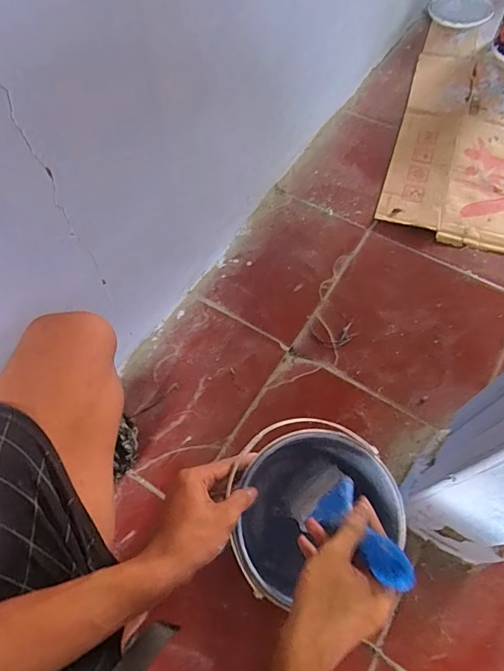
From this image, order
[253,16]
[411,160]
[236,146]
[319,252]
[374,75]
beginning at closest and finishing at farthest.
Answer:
[253,16] → [236,146] → [319,252] → [411,160] → [374,75]

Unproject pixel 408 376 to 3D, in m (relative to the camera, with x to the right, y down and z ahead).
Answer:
(0.272, 0.071, 0.761)

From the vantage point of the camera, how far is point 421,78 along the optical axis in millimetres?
1179

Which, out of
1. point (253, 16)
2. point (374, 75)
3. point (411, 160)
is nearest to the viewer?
point (253, 16)

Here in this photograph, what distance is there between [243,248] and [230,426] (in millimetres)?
376

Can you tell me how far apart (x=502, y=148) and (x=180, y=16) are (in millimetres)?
869

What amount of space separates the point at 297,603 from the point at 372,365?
48.2cm

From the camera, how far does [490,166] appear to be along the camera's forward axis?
1015 millimetres

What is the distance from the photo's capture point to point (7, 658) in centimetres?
31.1

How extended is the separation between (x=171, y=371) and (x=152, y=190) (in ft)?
1.007

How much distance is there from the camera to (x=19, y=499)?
0.383 metres

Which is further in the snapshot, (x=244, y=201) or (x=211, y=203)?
(x=244, y=201)

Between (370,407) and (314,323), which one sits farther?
(314,323)

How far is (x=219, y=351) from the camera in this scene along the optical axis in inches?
31.21

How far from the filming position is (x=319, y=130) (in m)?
1.086

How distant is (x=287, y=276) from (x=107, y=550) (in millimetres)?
591

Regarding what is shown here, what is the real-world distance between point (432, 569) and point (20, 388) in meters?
0.587

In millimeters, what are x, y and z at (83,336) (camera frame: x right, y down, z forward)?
(-185, 1, 485)

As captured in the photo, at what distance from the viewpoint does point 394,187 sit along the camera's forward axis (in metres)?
0.975

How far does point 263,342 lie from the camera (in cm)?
80.2

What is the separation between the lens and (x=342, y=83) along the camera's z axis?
41.09 inches

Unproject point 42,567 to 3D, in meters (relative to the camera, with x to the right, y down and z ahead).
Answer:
(-0.175, 0.194, 0.372)
